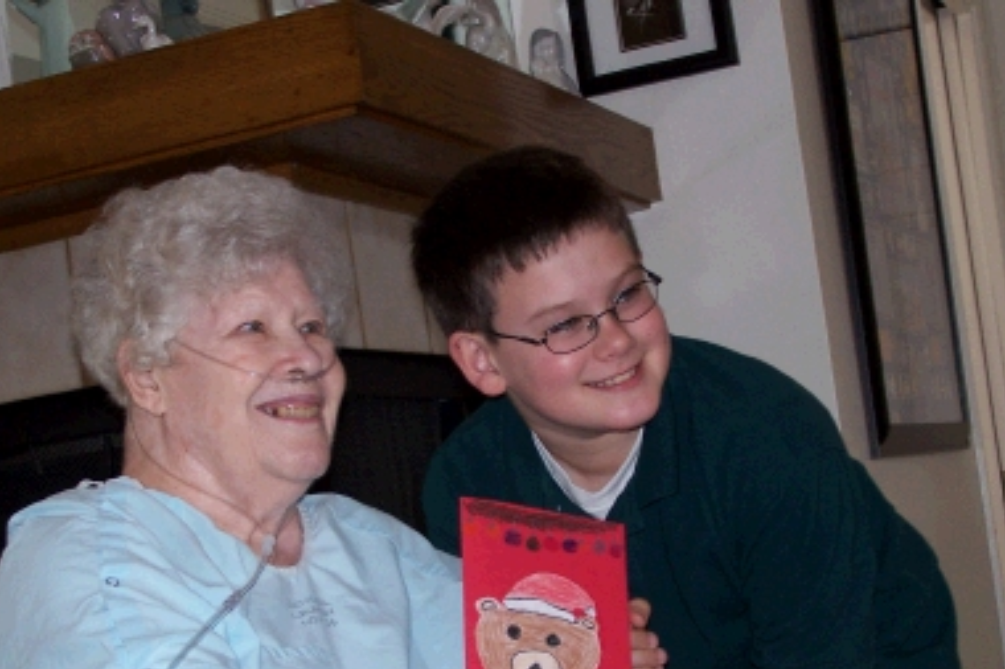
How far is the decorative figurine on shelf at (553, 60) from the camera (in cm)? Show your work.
Opposite edges: (545, 28), (565, 91)
Real size ≈ 9.1 cm
Size in pixels = √((565 - 545)² + (91 - 28)²) = 66 px
Focal length ≈ 1640 px
Depth = focal length · real size / size in pixels = 1640 · 9.1 / 66 = 226.1 cm
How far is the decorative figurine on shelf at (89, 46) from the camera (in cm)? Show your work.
Opposite edges: (69, 63), (114, 52)
Real size ≈ 5.3 cm
Size in pixels = √((114 - 69)² + (63 - 52)²) = 46 px
Depth = focal length · real size / size in pixels = 1640 · 5.3 / 46 = 189.0 cm
